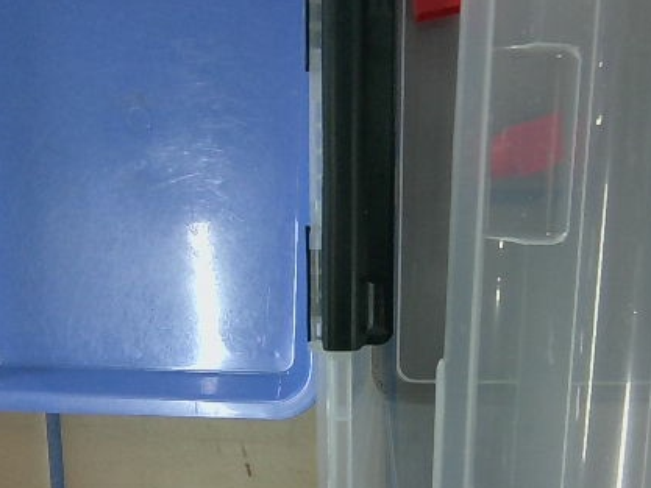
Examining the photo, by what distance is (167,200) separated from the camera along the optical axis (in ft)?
1.61

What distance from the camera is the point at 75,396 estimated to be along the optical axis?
485mm

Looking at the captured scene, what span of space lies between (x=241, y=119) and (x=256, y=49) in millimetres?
46

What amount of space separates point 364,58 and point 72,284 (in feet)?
0.95

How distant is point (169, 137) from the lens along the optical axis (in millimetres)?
486

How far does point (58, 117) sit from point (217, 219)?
12.3 cm

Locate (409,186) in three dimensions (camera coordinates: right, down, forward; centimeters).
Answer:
(5.6, -3.8, 48.1)

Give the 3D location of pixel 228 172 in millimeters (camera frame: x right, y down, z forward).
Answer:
(-64, -48, 487)

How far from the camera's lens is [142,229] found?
1.619ft

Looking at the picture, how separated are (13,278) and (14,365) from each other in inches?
2.43

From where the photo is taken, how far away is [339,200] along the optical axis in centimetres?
31.5

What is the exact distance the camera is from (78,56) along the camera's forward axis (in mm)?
483

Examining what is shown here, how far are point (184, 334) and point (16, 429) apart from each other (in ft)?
0.46

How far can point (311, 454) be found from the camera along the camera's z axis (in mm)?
506

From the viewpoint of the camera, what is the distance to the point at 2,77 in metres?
0.49

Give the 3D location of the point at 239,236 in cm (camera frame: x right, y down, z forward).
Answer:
(-5.8, -0.5, 49.2)

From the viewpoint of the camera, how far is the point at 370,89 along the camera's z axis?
0.31 m

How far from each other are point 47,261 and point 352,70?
0.29 meters
